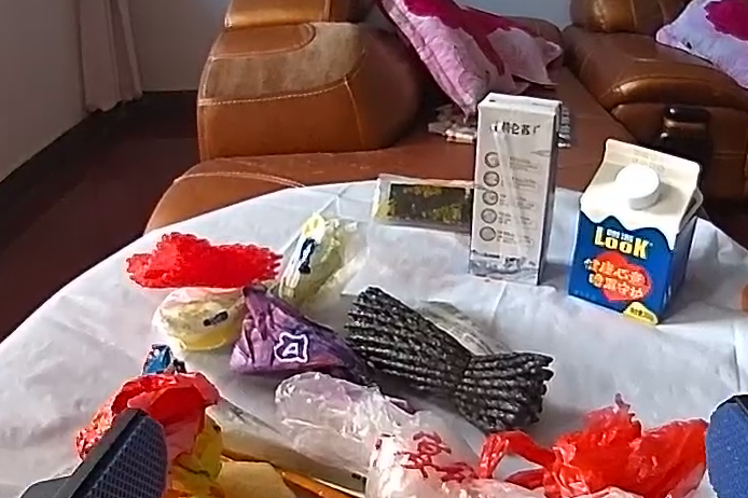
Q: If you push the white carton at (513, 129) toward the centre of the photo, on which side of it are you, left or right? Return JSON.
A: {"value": "right"}
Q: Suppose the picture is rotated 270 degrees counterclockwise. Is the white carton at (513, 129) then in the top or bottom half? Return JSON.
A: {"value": "bottom"}
